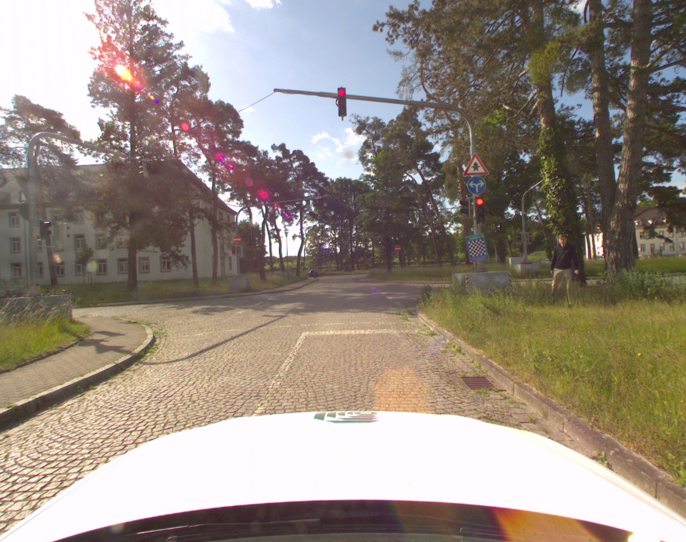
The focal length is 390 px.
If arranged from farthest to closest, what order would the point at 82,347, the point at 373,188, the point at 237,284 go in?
the point at 373,188
the point at 237,284
the point at 82,347

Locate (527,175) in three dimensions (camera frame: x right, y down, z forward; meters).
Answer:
(19.33, -9.98, 40.96)

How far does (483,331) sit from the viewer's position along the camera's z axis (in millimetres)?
7393

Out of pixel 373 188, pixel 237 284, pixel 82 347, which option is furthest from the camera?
pixel 373 188

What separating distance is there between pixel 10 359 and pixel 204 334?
4.08 meters

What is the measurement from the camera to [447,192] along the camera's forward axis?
34943mm

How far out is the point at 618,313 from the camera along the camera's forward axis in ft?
22.3

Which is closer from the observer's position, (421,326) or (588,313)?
(588,313)

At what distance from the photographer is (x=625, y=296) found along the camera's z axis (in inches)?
358

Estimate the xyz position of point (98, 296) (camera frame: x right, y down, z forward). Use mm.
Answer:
(-15807, 1600, 25091)

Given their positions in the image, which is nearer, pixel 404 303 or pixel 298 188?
pixel 404 303

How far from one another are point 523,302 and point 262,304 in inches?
440

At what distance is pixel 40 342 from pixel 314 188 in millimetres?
51753

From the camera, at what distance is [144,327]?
12.2 meters

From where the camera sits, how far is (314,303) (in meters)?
16.9

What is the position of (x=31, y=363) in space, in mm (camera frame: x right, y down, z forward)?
(-5635, 1650, 7017)

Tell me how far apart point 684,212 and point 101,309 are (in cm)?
4327

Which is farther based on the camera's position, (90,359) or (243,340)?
(243,340)

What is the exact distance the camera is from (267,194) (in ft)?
111

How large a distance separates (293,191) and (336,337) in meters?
27.4

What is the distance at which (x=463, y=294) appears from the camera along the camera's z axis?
10.8 meters

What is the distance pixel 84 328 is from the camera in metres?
11.3

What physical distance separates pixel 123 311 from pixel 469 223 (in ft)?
95.0
